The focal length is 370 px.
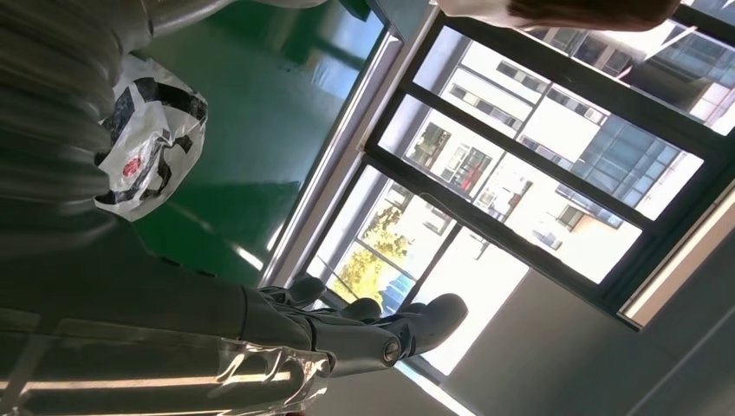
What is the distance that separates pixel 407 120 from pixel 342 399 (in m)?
2.569

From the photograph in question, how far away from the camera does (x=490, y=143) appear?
3144mm

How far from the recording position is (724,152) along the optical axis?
2.615 meters

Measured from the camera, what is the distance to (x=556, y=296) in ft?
9.916

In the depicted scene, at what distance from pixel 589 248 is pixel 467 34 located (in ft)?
6.568

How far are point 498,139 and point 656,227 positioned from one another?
134.5cm

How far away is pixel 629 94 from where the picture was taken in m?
2.764

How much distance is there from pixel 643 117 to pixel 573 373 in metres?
2.070

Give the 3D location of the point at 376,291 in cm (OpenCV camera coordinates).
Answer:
(10.4, 77.6, 367.5)

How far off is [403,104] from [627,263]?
2.231 metres

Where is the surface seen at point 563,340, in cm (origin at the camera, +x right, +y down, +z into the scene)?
(161.2, 103.9, 302.0)

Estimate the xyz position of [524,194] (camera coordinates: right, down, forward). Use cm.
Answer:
(131.8, -15.2, 309.0)

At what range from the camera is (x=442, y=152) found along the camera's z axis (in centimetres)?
328.4

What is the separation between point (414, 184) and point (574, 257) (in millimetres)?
1431

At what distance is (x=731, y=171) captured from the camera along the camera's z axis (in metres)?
2.601

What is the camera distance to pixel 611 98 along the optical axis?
2805 millimetres

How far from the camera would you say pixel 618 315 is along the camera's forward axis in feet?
9.316

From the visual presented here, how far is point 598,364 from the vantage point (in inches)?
116.01
